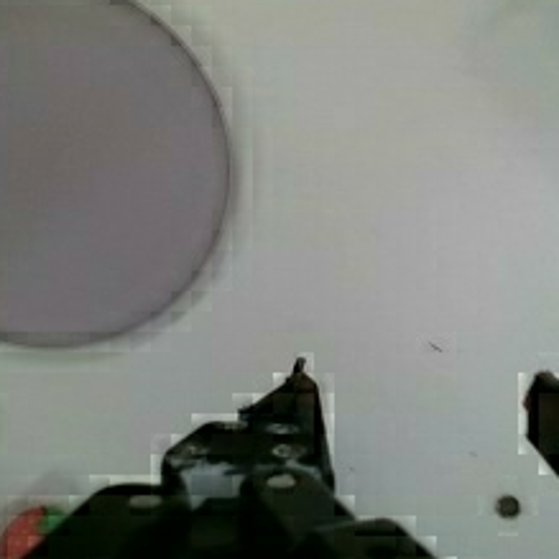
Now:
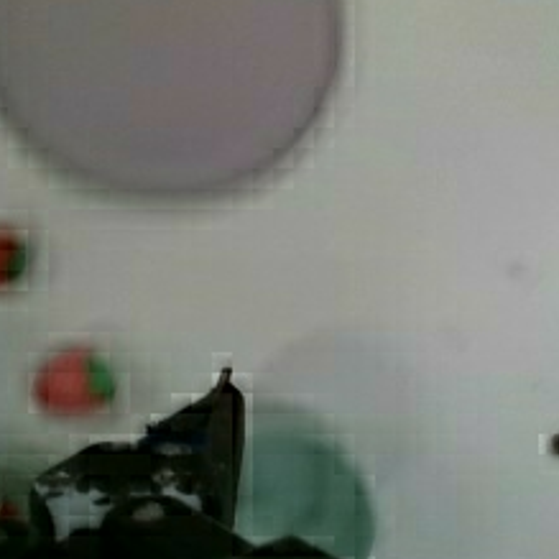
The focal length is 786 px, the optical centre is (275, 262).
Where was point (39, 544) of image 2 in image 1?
on the gripper
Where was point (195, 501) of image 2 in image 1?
on the gripper
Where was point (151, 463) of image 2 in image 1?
on the gripper
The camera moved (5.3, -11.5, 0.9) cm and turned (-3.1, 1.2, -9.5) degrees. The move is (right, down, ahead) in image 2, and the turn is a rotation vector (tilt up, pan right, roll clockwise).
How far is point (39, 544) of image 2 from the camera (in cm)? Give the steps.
Match in image 1: it moves with the camera, so can't triangulate
Depth by eye ≈ 9.6 cm
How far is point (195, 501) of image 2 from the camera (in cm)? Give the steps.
Match in image 1: it moves with the camera, so can't triangulate
Depth by eye ≈ 10.9 cm
